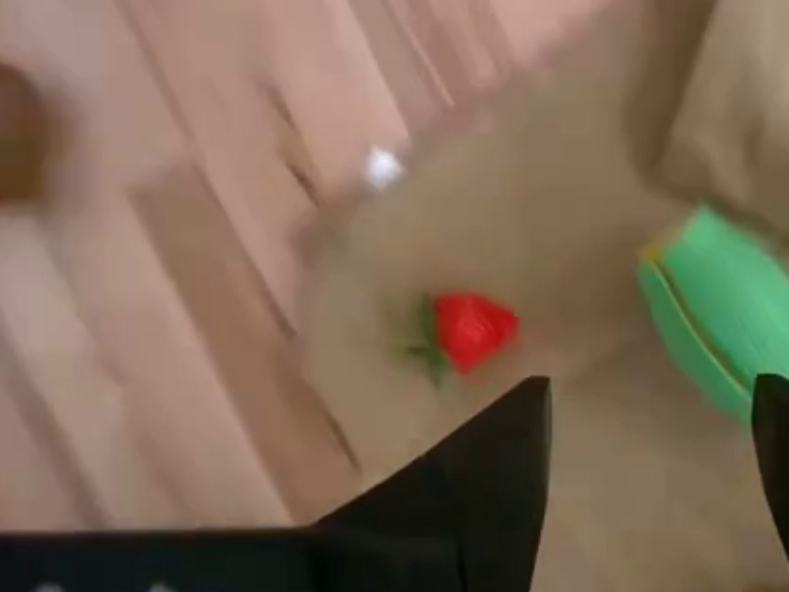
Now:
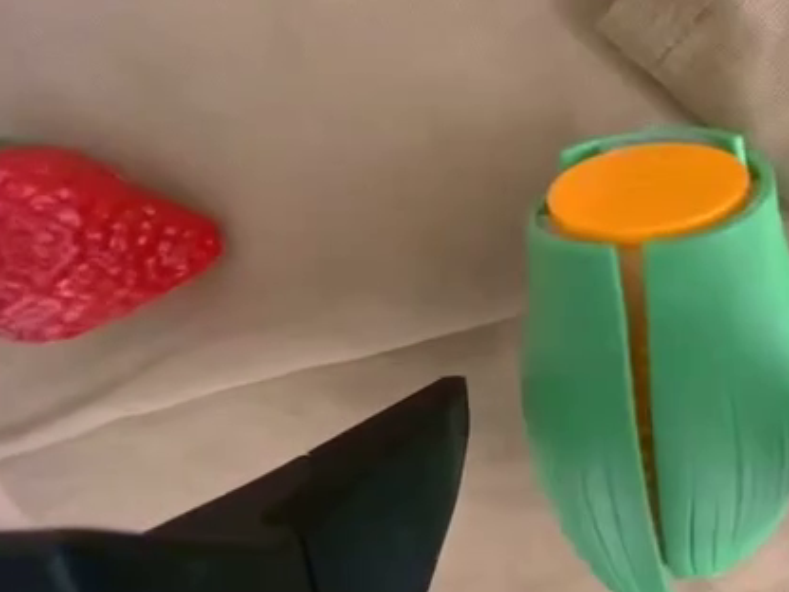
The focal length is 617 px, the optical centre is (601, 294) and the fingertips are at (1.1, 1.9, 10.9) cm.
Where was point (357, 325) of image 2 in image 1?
[580, 341]
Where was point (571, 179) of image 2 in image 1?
[646, 248]
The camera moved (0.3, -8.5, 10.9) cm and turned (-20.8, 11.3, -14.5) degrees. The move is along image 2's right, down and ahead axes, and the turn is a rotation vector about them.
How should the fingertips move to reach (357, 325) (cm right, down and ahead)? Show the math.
Same point in image 1: (580, 341)
Lens distortion: small
With the camera's turn undone = (580, 341) rotated by (20.8, -11.3, 14.5) degrees = (470, 88)
Parallax in y = 88 - 325 = -237 px
Pixels from centre = 88 - 294 = -206 px
Depth = (focal length * move down - pixels from centre * move ahead) / parallax = (617 * (-8.5) - (-206) * 10.9) / (-237) = (-5244.5 - (-2245.4)) / (-237) = -2999.1 / (-237) = 12.7 cm
Right of the camera = (x - centre x) * depth / focal length = (357 - 601) * 12.7 / 617 = -5.0 cm
Down from the camera = (y - centre y) * depth / focal length = (325 - 294) * 12.7 / 617 = 0.6 cm
Offset = (right, down, depth) - fingertips = (-5.0, 0.6, 12.7) - (1.1, 1.9, 10.9) = (-6.1, -1.3, 1.8) cm
Between the fingers? no
